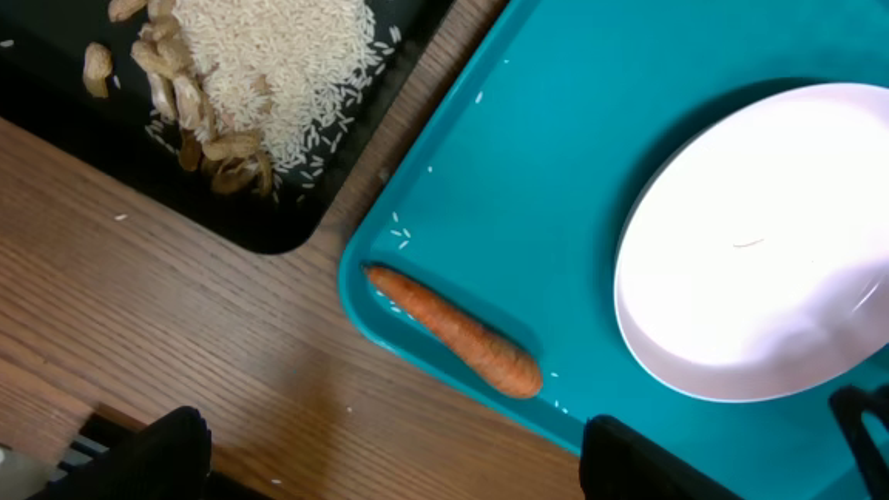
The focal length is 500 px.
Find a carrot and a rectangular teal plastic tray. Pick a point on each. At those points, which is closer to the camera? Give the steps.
Carrot: at (496, 358), depth ≈ 28.9 cm
Rectangular teal plastic tray: at (619, 60), depth ≈ 25.0 cm
Comparison: 25.0 < 28.9
Closer: rectangular teal plastic tray
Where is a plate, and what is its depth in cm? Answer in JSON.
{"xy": [753, 266], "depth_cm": 29.4}
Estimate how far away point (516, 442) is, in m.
0.348
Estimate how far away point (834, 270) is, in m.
0.297
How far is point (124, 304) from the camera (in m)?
0.297
